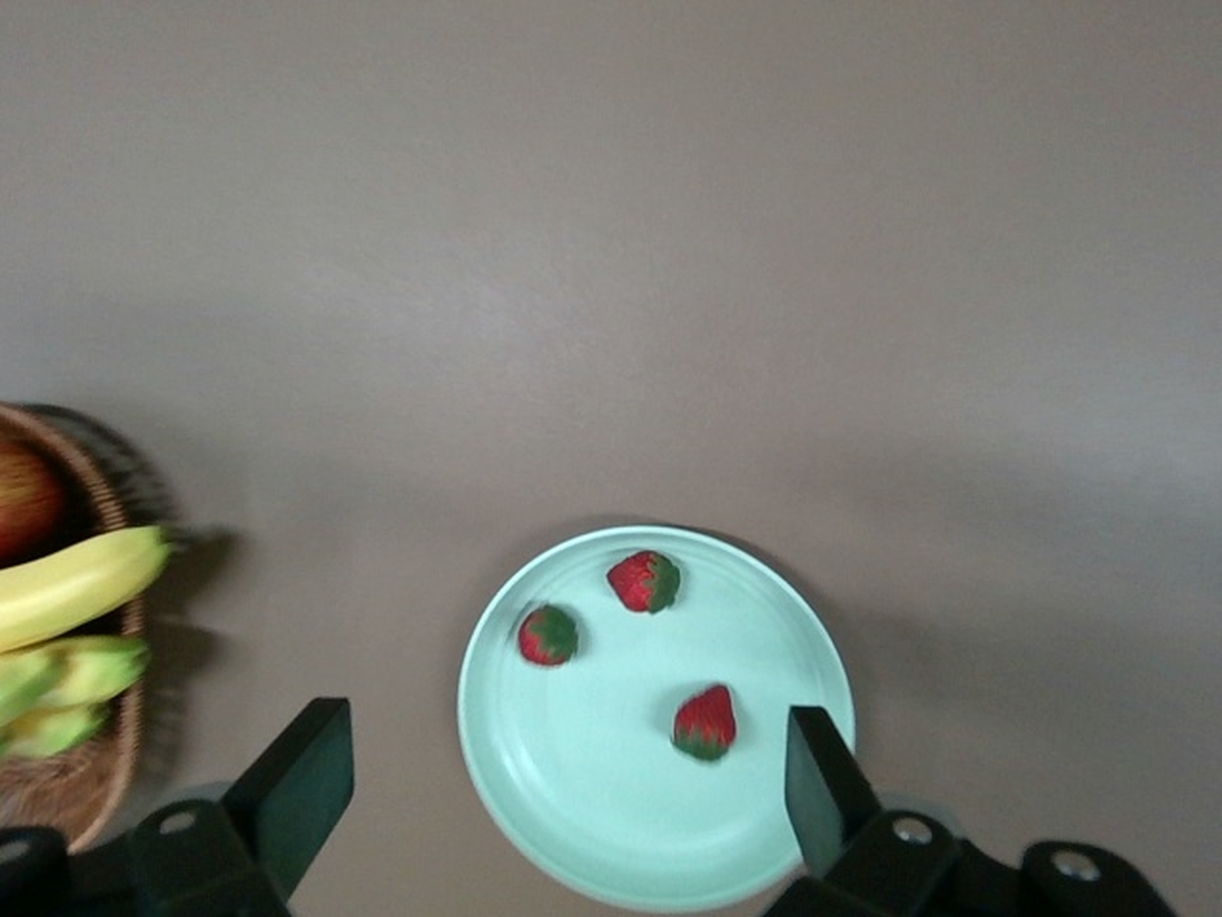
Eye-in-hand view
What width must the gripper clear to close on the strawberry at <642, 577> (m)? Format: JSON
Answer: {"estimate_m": 0.031}
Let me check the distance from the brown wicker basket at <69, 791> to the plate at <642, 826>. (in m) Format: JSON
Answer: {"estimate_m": 0.350}
